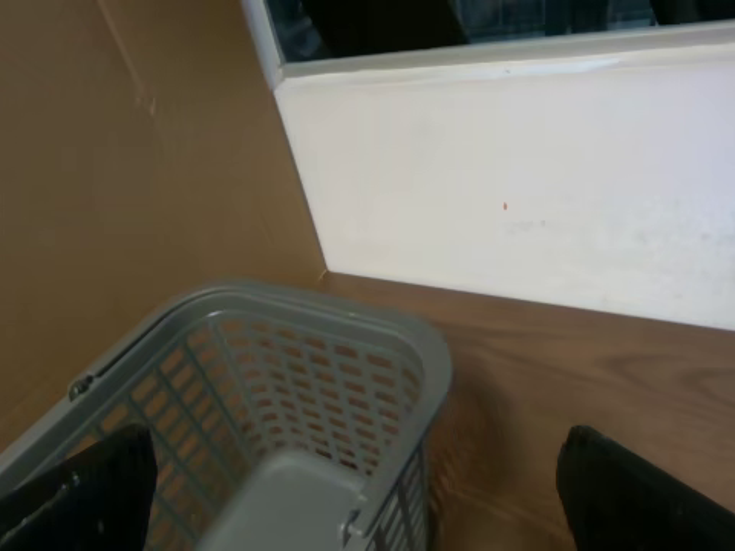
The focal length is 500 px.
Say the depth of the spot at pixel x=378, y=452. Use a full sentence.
The z-distance from the camera to the spot at pixel x=378, y=452 is 0.518 m.
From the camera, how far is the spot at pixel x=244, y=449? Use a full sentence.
The camera sees the spot at pixel x=244, y=449 at a depth of 0.574 m.
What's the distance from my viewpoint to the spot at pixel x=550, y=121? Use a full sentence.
The distance from the camera to the spot at pixel x=550, y=121 is 0.612 m.
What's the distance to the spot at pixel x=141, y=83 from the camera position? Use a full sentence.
In camera coordinates, the spot at pixel x=141, y=83 has a depth of 0.565 m.
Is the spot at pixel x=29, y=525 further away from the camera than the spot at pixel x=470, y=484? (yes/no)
No
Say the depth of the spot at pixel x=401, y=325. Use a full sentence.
The camera depth at the spot at pixel x=401, y=325 is 0.395 m.
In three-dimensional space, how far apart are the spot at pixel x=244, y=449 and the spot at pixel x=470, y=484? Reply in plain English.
Straight-line distance, the spot at pixel x=244, y=449 to the spot at pixel x=470, y=484: 0.265 m.
